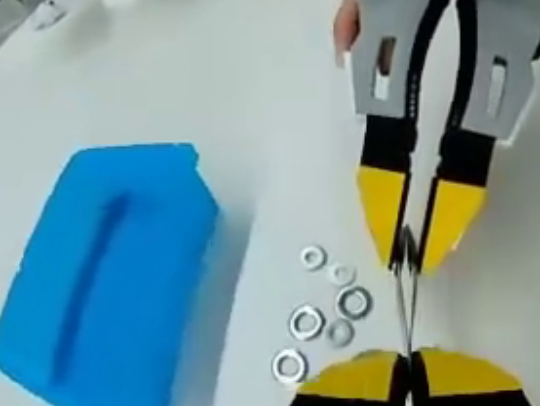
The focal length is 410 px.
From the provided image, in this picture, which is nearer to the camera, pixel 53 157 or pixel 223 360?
pixel 223 360

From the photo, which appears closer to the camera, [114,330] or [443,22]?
[114,330]

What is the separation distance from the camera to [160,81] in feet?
1.376

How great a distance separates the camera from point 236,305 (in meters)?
0.235

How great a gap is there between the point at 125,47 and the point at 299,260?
42.4cm

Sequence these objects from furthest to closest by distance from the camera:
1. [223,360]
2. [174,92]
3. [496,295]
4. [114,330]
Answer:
[174,92], [114,330], [223,360], [496,295]

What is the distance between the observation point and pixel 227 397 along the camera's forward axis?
8.05 inches

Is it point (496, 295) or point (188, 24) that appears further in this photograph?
point (188, 24)

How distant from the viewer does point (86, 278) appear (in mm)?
284

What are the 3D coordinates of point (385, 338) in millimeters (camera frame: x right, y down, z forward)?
(54, 69, 194)

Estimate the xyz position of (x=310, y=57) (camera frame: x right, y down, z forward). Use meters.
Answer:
(0.033, -0.131, 0.358)

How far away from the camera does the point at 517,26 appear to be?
0.429ft

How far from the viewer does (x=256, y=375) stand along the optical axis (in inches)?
8.13

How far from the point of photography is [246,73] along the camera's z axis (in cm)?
37.3

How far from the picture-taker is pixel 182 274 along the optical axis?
238 mm

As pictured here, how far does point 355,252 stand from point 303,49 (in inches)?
8.78

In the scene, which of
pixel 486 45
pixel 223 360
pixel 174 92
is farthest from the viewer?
pixel 174 92

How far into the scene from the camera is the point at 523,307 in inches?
6.83

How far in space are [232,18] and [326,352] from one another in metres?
0.400

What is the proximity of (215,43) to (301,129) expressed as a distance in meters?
0.195

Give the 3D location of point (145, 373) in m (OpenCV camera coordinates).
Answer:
(-0.071, 0.087, 0.197)

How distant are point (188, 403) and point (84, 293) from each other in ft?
0.389

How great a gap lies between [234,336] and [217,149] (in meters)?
0.151
